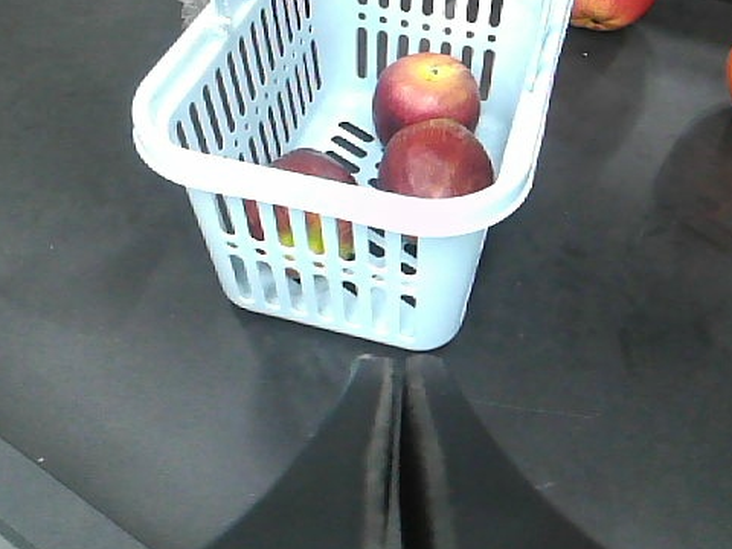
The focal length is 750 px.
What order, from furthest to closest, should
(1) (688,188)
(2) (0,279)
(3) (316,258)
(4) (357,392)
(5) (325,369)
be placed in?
(1) (688,188), (2) (0,279), (5) (325,369), (3) (316,258), (4) (357,392)

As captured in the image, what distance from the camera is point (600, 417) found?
428mm

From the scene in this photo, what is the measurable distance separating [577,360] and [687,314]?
0.083 m

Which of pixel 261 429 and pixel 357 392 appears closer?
pixel 357 392

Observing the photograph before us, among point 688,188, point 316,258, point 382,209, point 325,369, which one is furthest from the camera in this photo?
point 688,188

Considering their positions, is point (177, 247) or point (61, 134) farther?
point (61, 134)

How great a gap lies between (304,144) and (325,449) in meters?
0.491

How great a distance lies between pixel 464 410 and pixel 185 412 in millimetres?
359

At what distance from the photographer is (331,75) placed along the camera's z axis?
0.588m

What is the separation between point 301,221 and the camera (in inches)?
14.64

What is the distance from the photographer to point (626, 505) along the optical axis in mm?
396

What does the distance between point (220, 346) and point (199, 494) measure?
0.089m

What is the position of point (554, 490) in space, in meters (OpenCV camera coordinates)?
(0.099, 0.113, 0.402)

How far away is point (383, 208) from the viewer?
33.0 centimetres

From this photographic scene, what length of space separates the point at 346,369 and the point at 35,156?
0.297m

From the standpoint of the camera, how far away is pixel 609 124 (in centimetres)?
59.3

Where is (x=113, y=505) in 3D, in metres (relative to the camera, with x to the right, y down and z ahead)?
(-0.127, 0.116, 0.403)

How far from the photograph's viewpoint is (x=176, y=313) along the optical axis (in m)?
0.477

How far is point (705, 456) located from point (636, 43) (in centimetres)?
40.3

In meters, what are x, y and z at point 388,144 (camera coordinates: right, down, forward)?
(0.016, -0.087, 0.498)

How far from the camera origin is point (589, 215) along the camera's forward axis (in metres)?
0.527

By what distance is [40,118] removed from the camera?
59.7 cm
